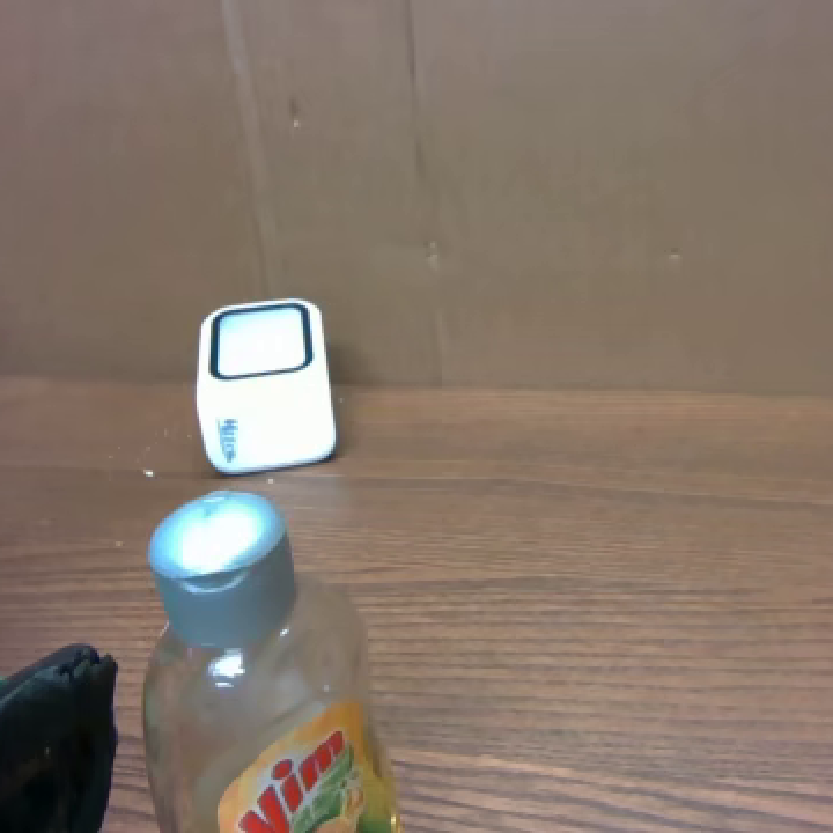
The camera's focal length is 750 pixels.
Relative to the jaws, the side-to-side position of the white barcode scanner located at x=267, y=417 is 16.8 cm left.
Centering the tool tip on the bottle located at x=267, y=760 calls for a sideways translation of 5.8 cm left.
The approach-axis offset between the TCP and the bottle located at x=267, y=760 is 5.6 cm.
As shown by the wrist cam, the gripper reaches the bottle located at x=267, y=760 in aim by moving down.
